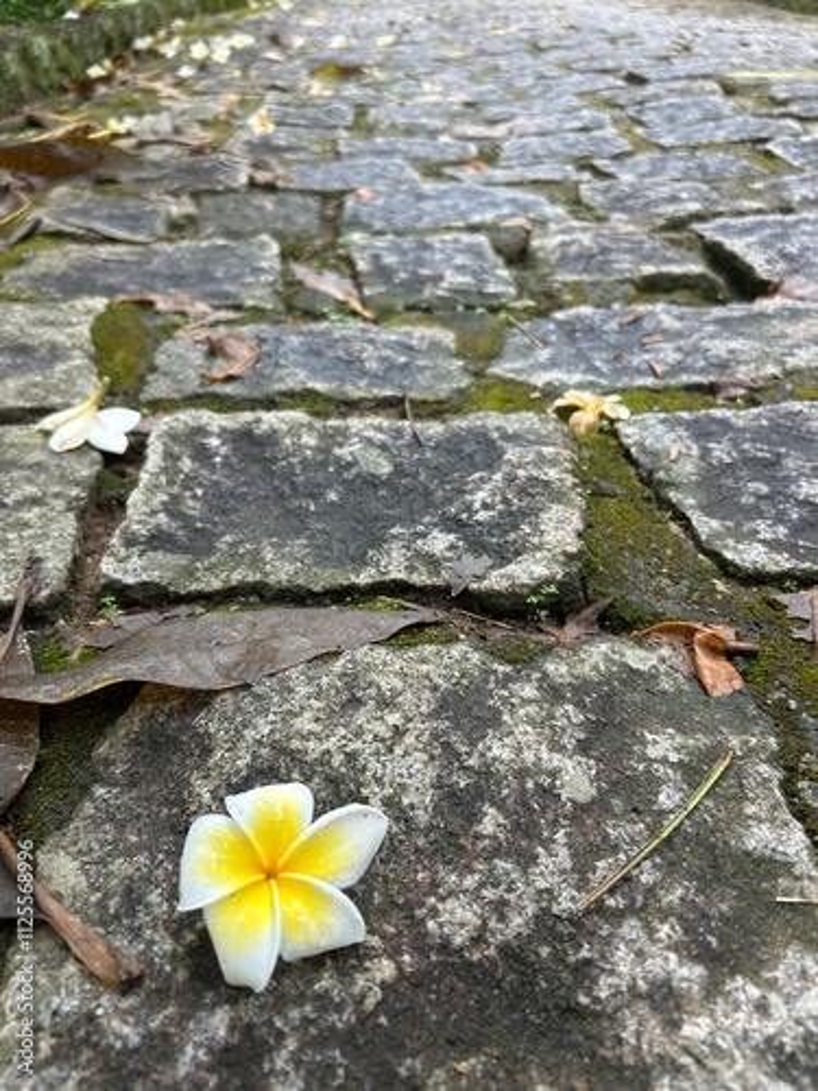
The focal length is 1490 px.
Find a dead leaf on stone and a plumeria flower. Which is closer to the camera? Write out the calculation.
Dead leaf on stone: pixel (705, 651), depth ≈ 55.1 cm
Plumeria flower: pixel (278, 878), depth ≈ 46.0 cm
Compare the depths: 46.0 < 55.1
Closer to the camera: plumeria flower
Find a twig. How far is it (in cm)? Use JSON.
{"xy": [662, 832], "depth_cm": 47.9}
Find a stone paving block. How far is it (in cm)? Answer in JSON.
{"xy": [347, 507], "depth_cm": 63.9}
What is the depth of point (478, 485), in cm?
65.2
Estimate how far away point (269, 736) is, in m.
0.507
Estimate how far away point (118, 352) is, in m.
0.782
